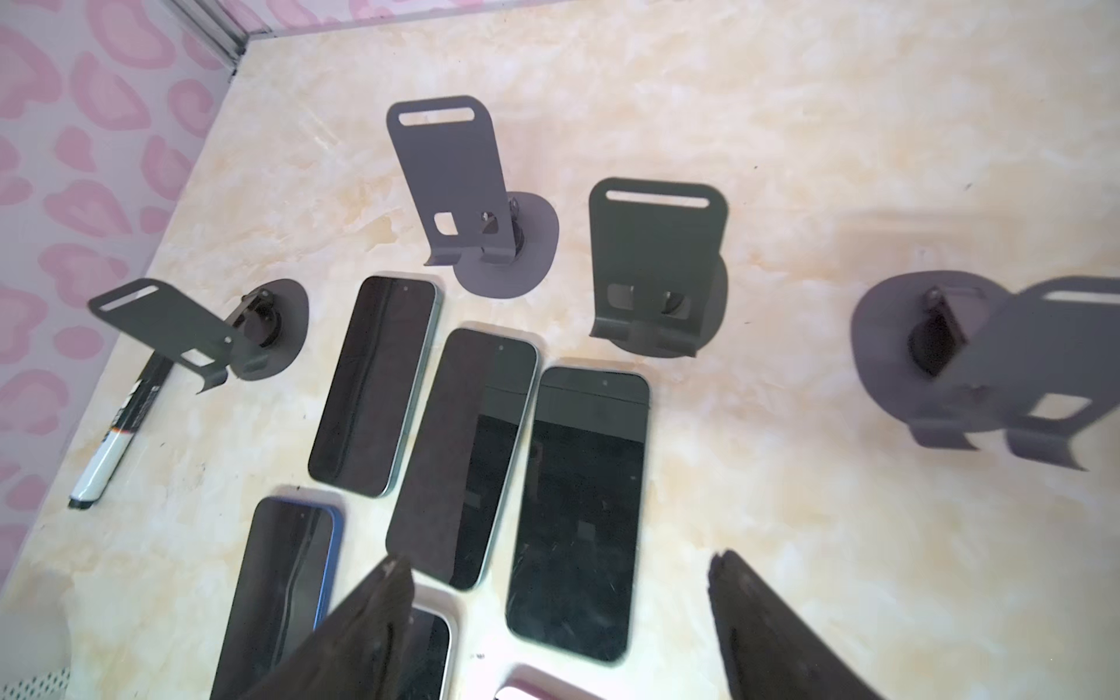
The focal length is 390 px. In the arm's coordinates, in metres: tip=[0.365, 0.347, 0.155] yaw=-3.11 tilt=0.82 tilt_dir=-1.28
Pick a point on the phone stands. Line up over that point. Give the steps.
Phone stands: pixel (658, 267)
Going straight down, the gripper lands at: (617, 524)
Gap right in the image ≈ 0.033 m
Gap up in the image ≈ 0.109 m
Image right, in the arm's axes = (cos(yaw), sin(yaw)) = (cos(-3.11), sin(-3.11)) = (-1.000, -0.032)
Image up, in the arm's axes = (-sin(yaw), cos(yaw)) = (0.032, -1.000)
Move = gap right · image right + gap up · image up = 0.033 · (-1.000, -0.032) + 0.109 · (0.032, -1.000) = (-0.030, -0.110) m
New position = tip + move = (0.365, 0.347) + (-0.030, -0.110) = (0.335, 0.237) m
Length of the move = √((-0.030)² + (-0.110)²) = 0.114 m
Lined up already (within 0.02 m)? 0.114 ≥ 0.02, so no
